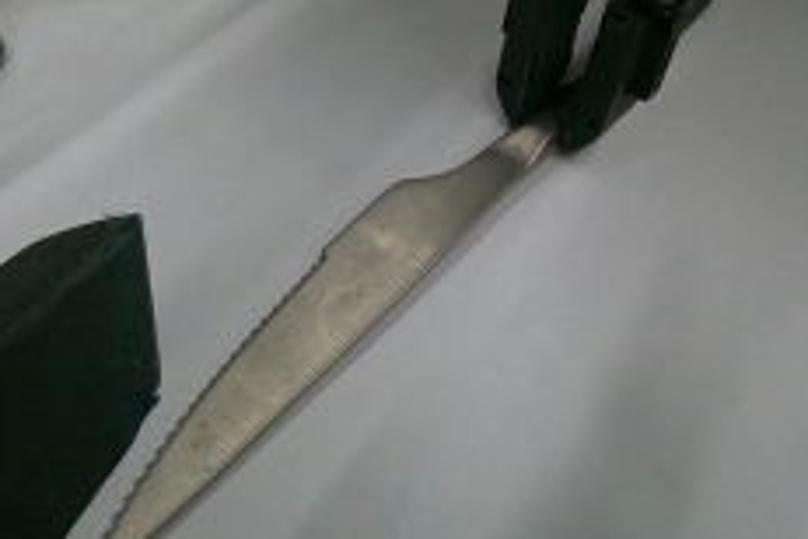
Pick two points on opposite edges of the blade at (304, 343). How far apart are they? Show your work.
Real span ≈ 1.7 cm
Edge pixels: (274, 312), (331, 370)
Span in pixels = √((331 − 274)² + (370 − 312)²) = 81 px
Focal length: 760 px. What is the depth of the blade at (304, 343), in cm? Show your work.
Distance from the camera = focal length × real span / span in pixels = 760 × 1.7 / 81 = 16.0 cm
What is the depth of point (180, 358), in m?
0.145
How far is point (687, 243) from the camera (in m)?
0.176
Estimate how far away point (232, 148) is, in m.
0.180
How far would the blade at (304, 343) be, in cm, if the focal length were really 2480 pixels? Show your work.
Distance from the camera = focal length × real span / span in pixels = 2480 × 1.7 / 81 = 52.0 cm
